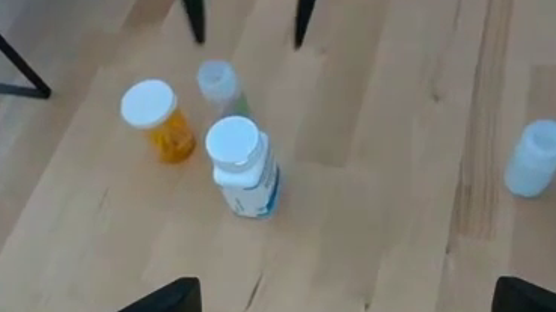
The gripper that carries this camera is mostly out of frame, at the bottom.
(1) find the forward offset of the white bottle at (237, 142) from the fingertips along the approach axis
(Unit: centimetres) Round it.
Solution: 25 centimetres ahead.
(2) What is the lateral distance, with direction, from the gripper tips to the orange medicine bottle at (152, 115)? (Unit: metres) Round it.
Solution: Something like 0.13 metres to the left.
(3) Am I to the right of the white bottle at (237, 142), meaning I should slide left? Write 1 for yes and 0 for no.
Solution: 1
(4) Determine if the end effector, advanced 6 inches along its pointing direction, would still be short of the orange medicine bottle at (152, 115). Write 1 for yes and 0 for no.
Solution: 1
